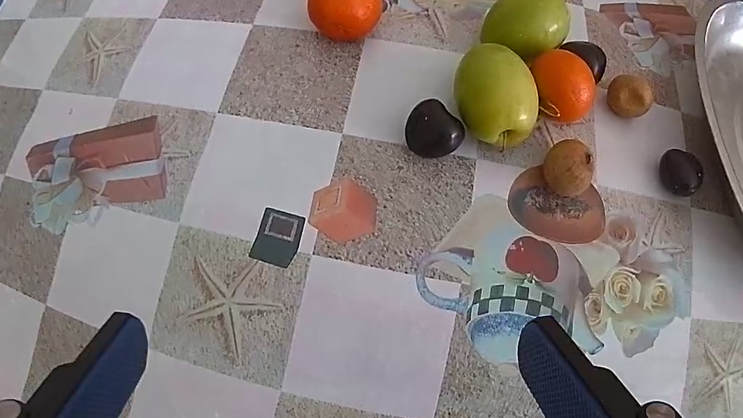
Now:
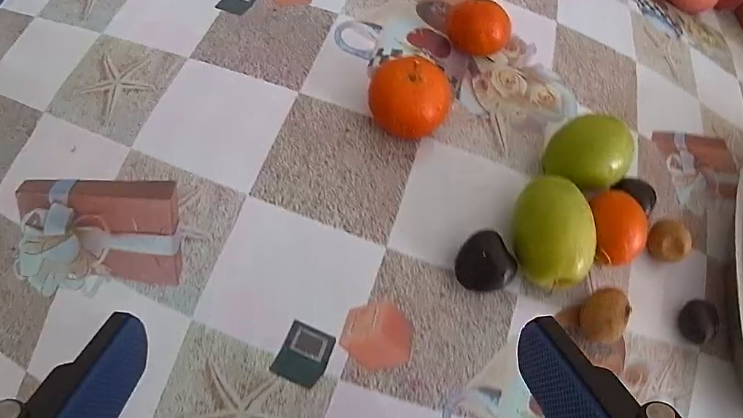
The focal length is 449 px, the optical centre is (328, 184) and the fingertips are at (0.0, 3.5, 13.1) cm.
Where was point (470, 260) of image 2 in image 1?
[417, 129]
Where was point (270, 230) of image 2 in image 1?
[238, 138]
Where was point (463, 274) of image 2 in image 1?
[414, 144]
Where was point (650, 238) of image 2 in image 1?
[607, 94]
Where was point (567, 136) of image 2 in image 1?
[497, 10]
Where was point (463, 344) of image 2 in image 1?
[426, 209]
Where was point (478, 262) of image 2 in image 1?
[423, 128]
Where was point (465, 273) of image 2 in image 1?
[415, 142]
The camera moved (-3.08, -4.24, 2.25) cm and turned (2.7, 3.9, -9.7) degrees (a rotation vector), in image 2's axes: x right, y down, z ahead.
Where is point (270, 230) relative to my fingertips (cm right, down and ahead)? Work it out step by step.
Match in image 1: (238, 138)
Lens distortion: small
Without the rotation = (238, 138) rotated by (-2.7, -3.9, 9.7) degrees = (214, 141)
Disparity in y = 141 − 230 = -89 px
Pixels from centre = 141 − 184 = -43 px
Depth = (focal length × move down − pixels from centre × move ahead) / disparity = (449 × (-4.24) − (-43) × 2.25) / (-89) = (-1903.76 − (-96.75)) / (-89) = -1807.01 / (-89) = 20.3 cm
Right of the camera = (x − centre x) × depth / focal length = (270 − 328) × 20.3 / 449 = -2.6 cm
Down from the camera = (y − centre y) × depth / focal length = (230 − 184) × 20.3 / 449 = 2.1 cm
From the fingertips = (right, down, depth) − fingertips = (-2.6, 2.1, 20.3) − (0.0, 3.5, 13.1) = (-2.6, -1.4, 7.2) cm
Between the fingers? no
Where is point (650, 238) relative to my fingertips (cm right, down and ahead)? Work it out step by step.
Match in image 1: (607, 94)
Lens distortion: too large to triangulate
Estimated depth ≈ 19.7 cm
Right of the camera ≈ 17.5 cm
Down from the camera ≈ 2.9 cm
From the fingertips = (right, down, depth) − fingertips = (17.5, 2.9, 19.7) − (0.0, 3.5, 13.1) = (17.5, -0.6, 6.6) cm
Between the fingers? no
